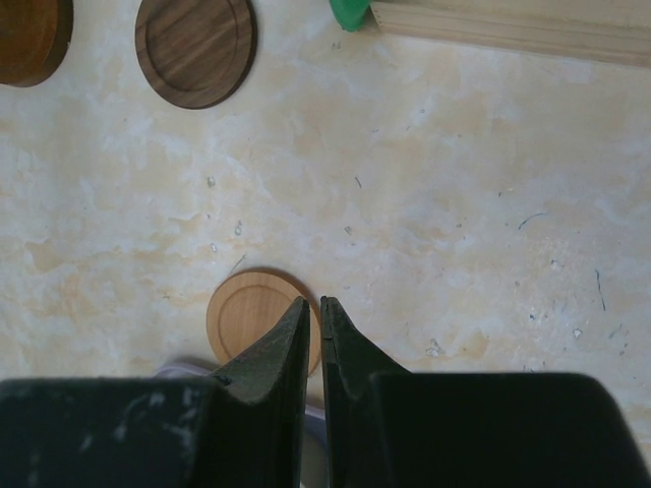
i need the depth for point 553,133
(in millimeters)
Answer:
216 mm
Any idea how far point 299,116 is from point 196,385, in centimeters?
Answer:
24.0 cm
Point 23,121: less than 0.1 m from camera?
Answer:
No
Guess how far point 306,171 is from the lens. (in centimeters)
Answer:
25.9 cm
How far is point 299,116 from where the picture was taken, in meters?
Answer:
0.254 m
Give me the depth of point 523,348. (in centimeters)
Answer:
24.0 cm
